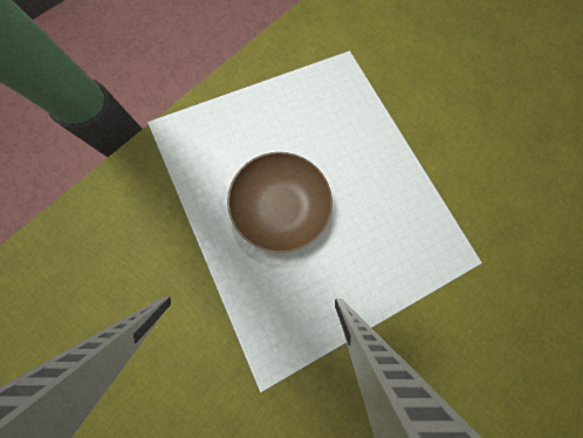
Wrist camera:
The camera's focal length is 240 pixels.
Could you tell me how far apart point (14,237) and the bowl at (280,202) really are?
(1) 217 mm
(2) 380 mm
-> (2)
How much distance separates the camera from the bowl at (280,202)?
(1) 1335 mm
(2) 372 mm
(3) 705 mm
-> (2)
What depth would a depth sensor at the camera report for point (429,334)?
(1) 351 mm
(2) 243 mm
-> (1)
